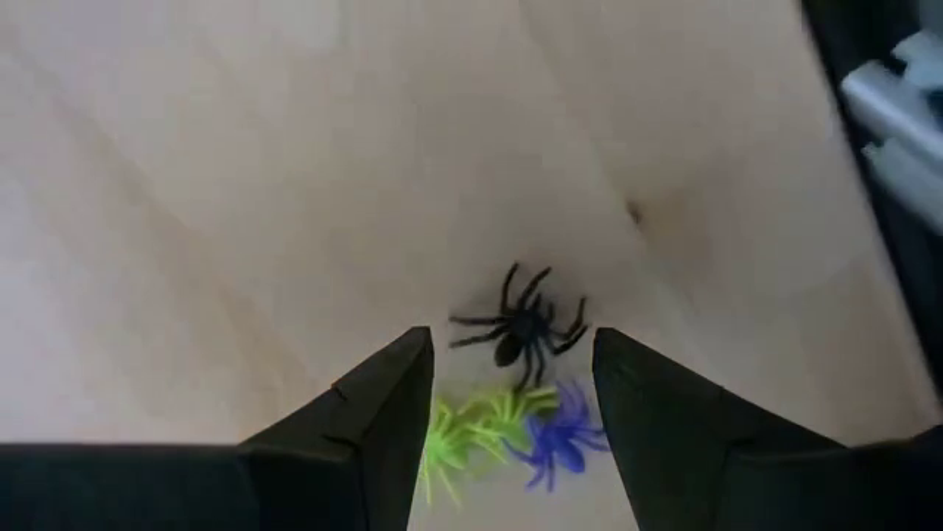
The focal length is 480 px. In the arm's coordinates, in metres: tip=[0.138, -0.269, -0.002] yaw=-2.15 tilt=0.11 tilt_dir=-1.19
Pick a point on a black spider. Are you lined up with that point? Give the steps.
Black spider: pixel (522, 323)
Where the gripper would land: (511, 333)
Gap right in the picture ≈ 0.003 m
Gap up in the picture ≈ 0.002 m
Picture right, in the arm's axes = (cos(yaw), sin(yaw)) = (cos(-2.15), sin(-2.15)) = (-0.547, -0.837)
Picture up, in the arm's axes = (-sin(yaw), cos(yaw)) = (0.837, -0.547)
Move = gap right * picture right + gap up * picture up = 0.003 * (-0.547, -0.837) + 0.002 * (0.837, -0.547) = (0.000, -0.004) m
Goal = tip + move = (0.138, -0.269) + (0.000, -0.004) = (0.138, -0.273) m
Distance to move = sqrt(0.000^2 + (-0.004)^2) = 0.004 m
Lined up (within 0.02 m)? 0.004 < 0.02, so yes
